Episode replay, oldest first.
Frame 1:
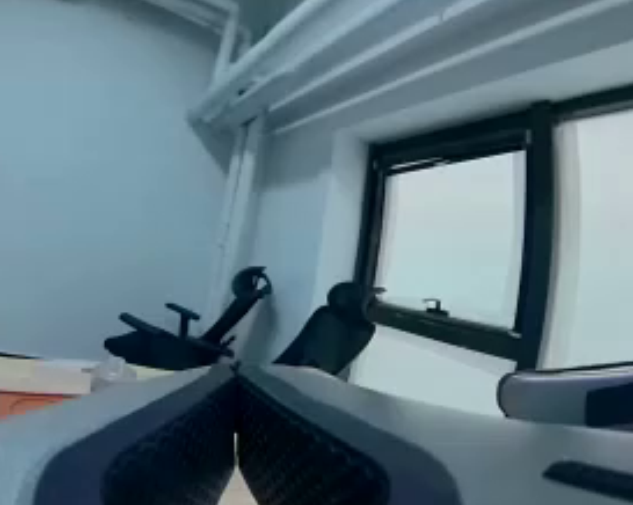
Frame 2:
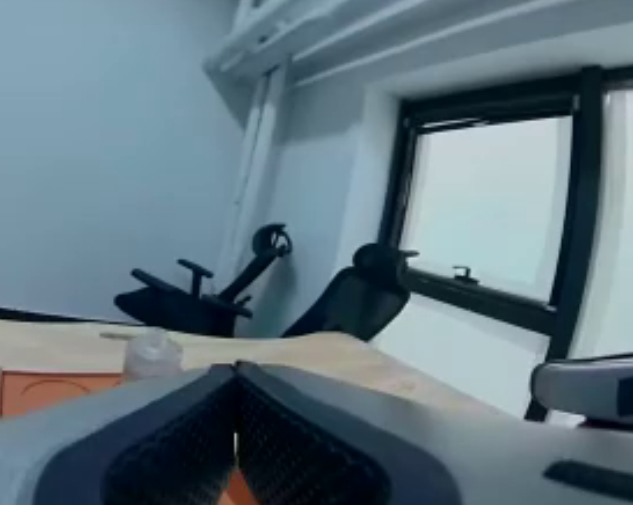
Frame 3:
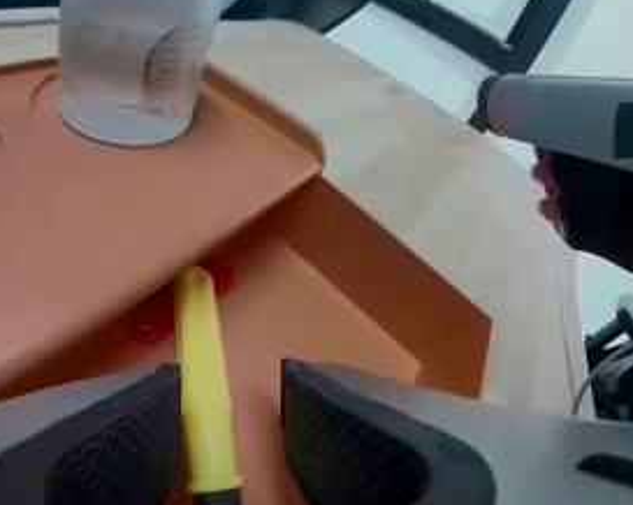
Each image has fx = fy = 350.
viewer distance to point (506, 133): 0.13 m
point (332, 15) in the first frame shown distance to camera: 1.16 m
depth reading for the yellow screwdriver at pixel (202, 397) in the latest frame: 0.12 m
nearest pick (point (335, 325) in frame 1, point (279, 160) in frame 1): point (335, 325) in frame 1
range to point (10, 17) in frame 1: 1.39 m
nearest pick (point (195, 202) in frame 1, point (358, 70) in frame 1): point (358, 70) in frame 1
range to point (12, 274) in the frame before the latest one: 1.62 m
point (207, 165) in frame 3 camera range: 0.14 m
